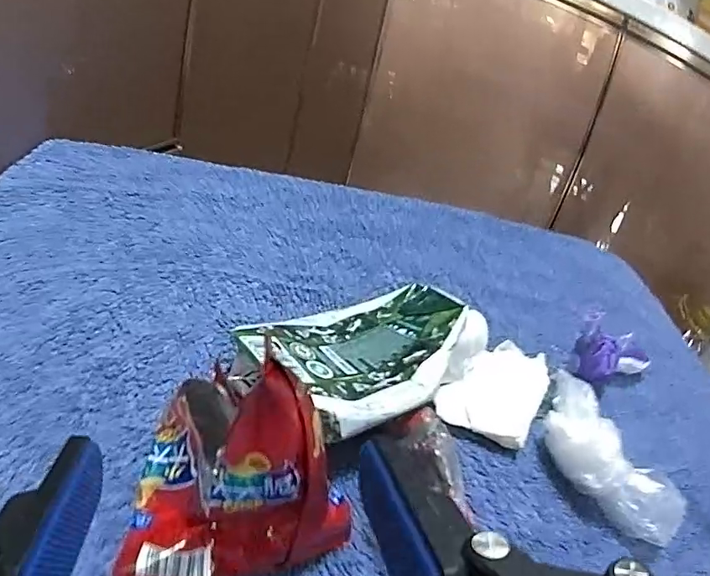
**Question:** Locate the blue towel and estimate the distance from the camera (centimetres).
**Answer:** (71, 331), 21.3 centimeters

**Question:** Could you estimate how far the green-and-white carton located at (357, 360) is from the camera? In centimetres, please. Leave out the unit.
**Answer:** 23.3

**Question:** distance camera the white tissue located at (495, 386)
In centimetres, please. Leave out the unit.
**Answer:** 25.6

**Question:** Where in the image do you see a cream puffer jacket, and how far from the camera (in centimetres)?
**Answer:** Not in the image.

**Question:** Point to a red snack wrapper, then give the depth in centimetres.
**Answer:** (239, 491), 13.0 centimeters

